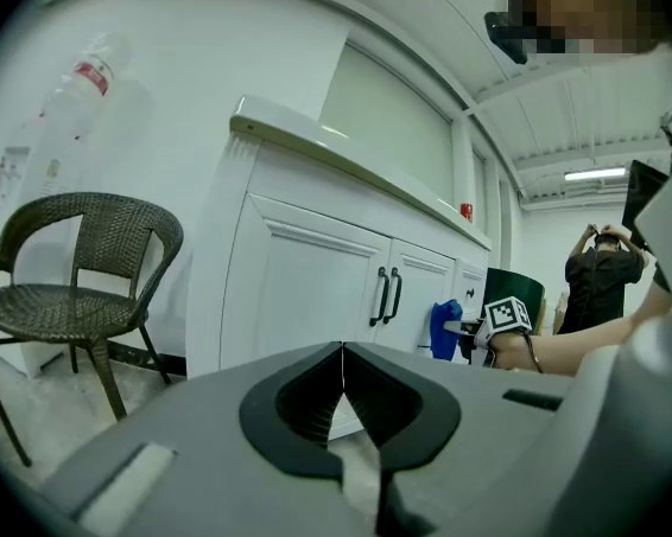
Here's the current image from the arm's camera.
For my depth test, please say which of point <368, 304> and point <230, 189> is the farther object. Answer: point <368, 304>
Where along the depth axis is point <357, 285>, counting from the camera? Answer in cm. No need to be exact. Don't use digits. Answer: thirty-five centimetres
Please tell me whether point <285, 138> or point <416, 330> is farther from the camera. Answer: point <416, 330>
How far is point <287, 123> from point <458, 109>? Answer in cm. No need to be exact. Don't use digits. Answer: two hundred sixty-six centimetres
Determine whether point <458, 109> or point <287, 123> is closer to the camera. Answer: point <287, 123>
